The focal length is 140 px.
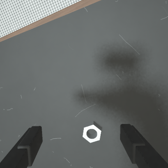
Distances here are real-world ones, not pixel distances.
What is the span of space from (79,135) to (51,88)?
111 mm

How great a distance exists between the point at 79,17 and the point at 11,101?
0.211 meters

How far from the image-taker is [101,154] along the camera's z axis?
0.288 m

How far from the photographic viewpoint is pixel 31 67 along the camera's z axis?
27.0 cm

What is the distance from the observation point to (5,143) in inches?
11.97

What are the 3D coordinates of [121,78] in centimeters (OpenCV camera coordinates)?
(6.8, -1.0, 25.8)

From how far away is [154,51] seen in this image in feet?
0.805

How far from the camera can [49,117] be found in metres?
0.284

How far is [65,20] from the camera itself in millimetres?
249

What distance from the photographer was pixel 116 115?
0.890 ft

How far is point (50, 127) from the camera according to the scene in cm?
28.8

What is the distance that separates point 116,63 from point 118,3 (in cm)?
10.1

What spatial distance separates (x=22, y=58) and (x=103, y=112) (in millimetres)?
188

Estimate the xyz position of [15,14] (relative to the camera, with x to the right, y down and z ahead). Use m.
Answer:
(-0.495, -0.500, 0.991)
